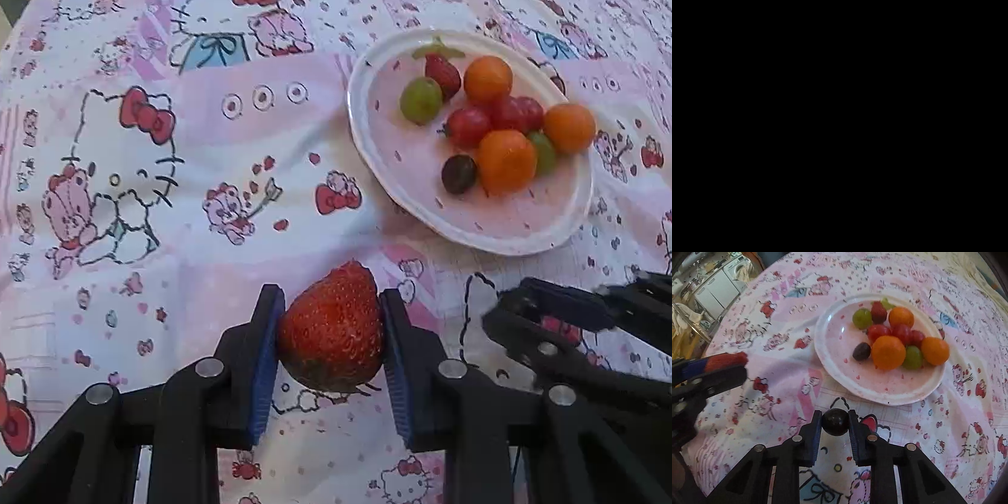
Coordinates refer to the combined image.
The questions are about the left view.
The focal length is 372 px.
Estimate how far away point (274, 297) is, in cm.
11.0
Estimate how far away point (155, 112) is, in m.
0.22
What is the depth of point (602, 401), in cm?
9.1
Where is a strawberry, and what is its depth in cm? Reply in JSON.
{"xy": [330, 337], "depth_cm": 9.3}
